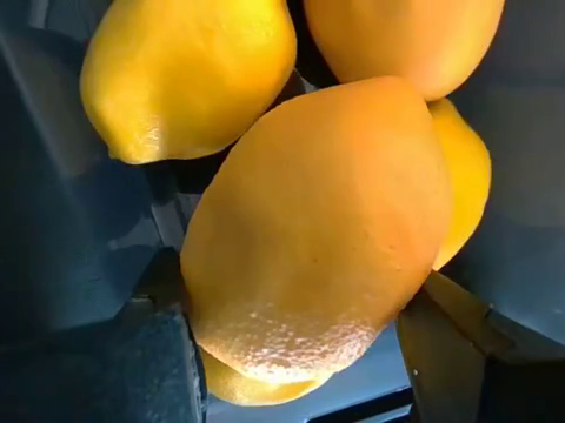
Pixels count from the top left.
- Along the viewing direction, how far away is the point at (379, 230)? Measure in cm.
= 8.4
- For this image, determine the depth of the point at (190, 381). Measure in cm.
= 8.0
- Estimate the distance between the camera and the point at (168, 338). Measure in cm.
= 7.1
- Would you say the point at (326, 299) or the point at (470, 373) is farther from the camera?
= point at (326, 299)
